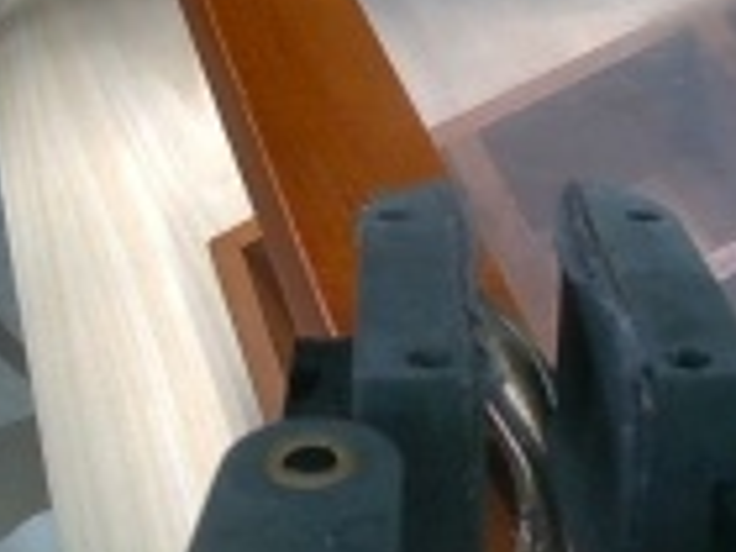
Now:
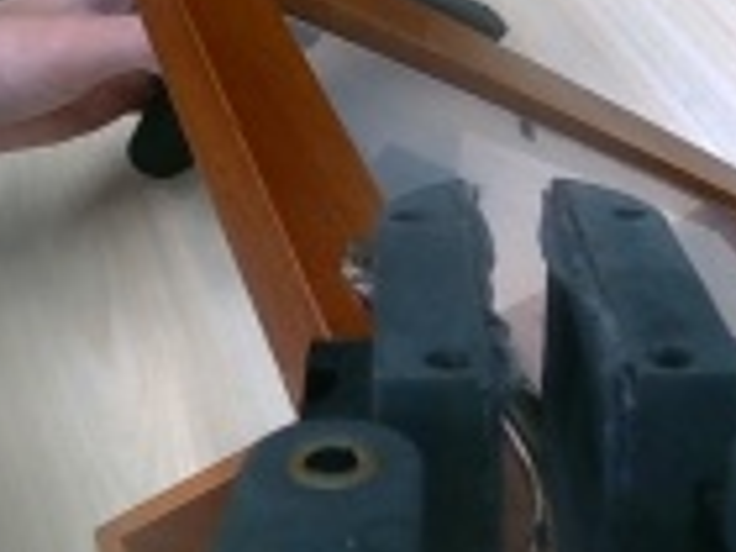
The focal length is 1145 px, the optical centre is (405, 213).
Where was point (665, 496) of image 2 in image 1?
on the gripper
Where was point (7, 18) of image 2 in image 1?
out of view
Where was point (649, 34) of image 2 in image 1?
out of view
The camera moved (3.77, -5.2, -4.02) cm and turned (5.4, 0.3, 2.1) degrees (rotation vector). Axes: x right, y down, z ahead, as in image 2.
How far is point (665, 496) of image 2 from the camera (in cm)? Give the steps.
Same point in image 1: it moves with the camera, so can't triangulate
Estimated depth: about 8.1 cm
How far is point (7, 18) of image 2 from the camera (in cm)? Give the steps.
Same point in image 1: out of view, so can't triangulate
Estimated depth: about 38.2 cm
